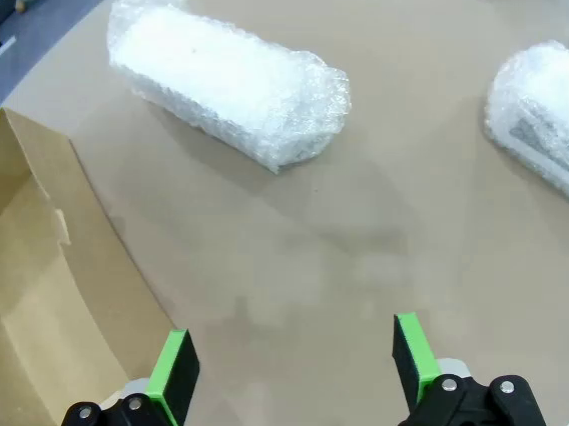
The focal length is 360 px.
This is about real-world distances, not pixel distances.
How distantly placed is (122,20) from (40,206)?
19.3 cm

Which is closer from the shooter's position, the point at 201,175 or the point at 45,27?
the point at 201,175

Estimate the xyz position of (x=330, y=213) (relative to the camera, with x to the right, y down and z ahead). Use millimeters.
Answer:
(31, 0, 250)

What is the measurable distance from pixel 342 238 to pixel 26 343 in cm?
30.9

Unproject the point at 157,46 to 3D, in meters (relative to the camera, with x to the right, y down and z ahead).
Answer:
(-0.079, -0.105, 0.202)

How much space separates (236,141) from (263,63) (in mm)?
58

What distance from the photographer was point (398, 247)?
0.784ft

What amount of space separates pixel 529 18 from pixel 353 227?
0.260 meters

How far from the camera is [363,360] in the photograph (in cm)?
23.1

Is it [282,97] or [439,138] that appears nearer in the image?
[282,97]

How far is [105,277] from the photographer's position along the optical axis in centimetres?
21.8

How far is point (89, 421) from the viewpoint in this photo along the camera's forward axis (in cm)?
8.1

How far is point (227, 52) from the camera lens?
193 millimetres

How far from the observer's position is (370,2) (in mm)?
270

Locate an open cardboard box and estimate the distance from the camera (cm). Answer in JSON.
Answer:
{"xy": [24, 283], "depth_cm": 28.3}

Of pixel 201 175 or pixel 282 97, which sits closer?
pixel 282 97

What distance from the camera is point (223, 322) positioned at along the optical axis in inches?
9.88

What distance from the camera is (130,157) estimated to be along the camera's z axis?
0.284m
